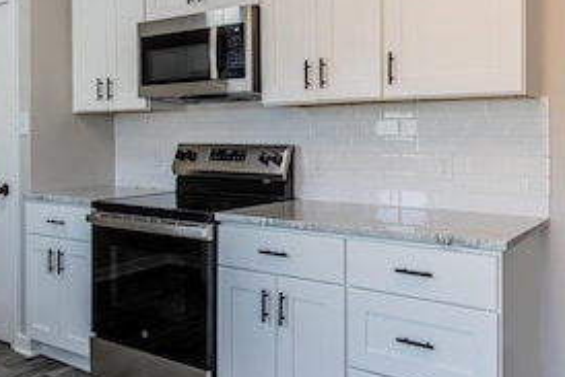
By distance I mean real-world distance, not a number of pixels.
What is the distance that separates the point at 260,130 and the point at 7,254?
1.71 meters

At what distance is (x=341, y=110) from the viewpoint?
2955mm

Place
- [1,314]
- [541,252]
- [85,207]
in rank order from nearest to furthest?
[541,252] → [85,207] → [1,314]

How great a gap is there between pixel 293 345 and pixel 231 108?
54.2 inches

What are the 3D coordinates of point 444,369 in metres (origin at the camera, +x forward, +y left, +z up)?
(2.13, -0.54, -0.60)

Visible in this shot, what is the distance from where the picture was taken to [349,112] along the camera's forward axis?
2.93m

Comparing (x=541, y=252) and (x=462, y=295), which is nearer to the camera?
(x=462, y=295)

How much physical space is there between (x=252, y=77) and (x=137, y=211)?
81 cm

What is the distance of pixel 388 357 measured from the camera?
224 centimetres

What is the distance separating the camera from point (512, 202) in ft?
8.30

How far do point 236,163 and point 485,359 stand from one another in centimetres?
162

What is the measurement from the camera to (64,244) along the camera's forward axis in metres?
3.30

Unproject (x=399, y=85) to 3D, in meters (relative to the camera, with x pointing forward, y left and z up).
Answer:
(2.44, -0.46, 0.42)

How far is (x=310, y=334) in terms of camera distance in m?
2.42

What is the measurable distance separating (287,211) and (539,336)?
1102 millimetres

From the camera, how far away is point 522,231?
2.14 metres

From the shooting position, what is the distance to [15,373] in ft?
10.8

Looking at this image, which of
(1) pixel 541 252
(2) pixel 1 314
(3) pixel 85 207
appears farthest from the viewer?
(2) pixel 1 314

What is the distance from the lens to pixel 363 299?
2273 millimetres

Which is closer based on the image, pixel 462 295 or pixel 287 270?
pixel 462 295

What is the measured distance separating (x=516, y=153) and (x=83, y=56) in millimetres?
2446

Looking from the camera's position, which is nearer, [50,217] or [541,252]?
[541,252]

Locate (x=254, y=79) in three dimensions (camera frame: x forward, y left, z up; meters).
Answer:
(2.81, 0.13, 0.51)
